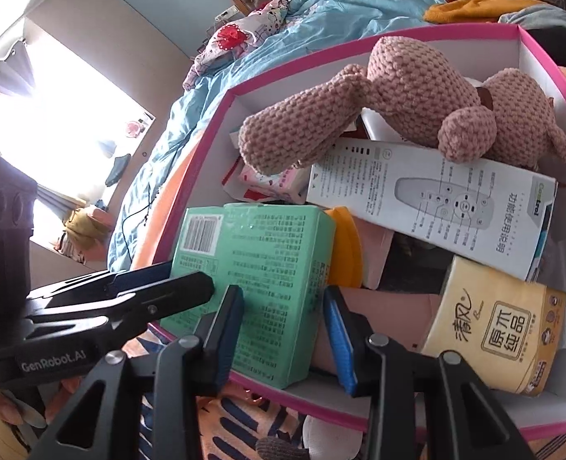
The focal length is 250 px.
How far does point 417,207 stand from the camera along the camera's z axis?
113mm

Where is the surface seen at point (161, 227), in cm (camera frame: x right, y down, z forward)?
(-22.0, -0.4, 42.2)

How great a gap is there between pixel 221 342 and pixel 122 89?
8.206ft

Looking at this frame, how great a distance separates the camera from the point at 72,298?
0.12 metres

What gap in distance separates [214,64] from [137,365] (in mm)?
1291

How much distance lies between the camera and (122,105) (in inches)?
70.71

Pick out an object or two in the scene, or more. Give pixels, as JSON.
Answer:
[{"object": "yellow tissue pack", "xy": [498, 325]}]

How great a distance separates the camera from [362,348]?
0.249 feet

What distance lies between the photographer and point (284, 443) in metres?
0.12

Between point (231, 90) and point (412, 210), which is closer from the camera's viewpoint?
point (412, 210)

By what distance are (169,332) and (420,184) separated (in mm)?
174

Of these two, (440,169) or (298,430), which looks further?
(298,430)

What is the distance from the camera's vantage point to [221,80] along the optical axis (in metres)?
0.81

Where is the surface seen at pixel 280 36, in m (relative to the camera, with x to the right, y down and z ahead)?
(-0.006, -0.653, 0.677)

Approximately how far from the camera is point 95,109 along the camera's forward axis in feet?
5.36

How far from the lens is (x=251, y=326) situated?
11.9 cm

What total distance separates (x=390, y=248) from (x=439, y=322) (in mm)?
77

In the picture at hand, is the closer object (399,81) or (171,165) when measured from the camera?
(399,81)
